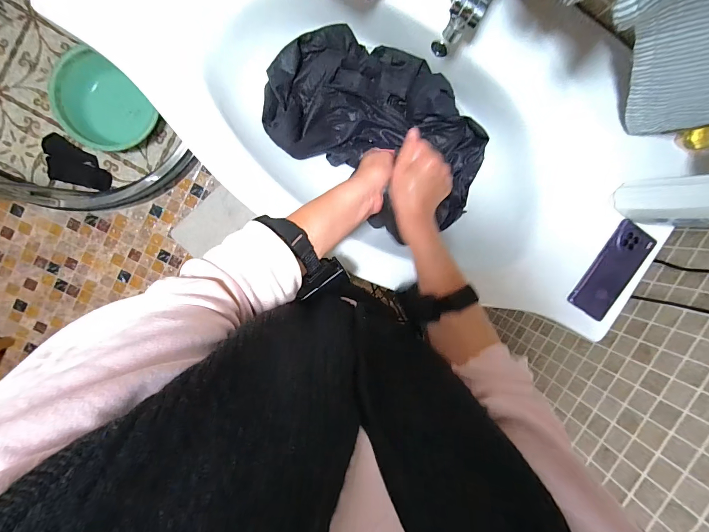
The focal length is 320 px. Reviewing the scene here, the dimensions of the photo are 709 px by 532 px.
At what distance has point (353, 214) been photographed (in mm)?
408

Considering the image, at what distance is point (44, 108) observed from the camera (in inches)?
52.81

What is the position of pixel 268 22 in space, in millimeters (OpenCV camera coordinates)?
(-137, -385, 515)

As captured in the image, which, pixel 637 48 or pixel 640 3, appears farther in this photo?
pixel 637 48

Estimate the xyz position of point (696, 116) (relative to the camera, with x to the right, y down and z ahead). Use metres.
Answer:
(0.468, -0.205, 0.444)

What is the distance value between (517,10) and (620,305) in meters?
0.513

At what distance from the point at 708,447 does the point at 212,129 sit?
2.888 ft

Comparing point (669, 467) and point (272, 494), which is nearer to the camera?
point (272, 494)

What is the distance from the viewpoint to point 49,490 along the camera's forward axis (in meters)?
0.110

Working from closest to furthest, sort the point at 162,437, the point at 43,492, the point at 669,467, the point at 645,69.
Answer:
the point at 43,492, the point at 162,437, the point at 645,69, the point at 669,467

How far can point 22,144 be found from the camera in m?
1.339

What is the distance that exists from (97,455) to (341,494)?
0.114m

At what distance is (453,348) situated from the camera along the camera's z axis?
364 millimetres

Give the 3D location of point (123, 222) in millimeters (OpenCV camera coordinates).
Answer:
(-984, -183, 1386)

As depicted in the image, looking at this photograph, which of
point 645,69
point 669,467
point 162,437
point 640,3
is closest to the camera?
point 162,437

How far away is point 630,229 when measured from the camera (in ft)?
1.816

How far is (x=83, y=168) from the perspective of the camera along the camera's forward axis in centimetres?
132.3

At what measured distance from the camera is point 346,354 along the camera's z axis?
29.7 centimetres

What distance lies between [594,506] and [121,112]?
1786 millimetres

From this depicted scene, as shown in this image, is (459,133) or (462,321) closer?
(462,321)

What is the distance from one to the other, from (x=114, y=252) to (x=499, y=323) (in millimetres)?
1567

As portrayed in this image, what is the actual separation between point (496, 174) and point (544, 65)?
17.4cm

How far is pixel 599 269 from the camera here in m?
0.558
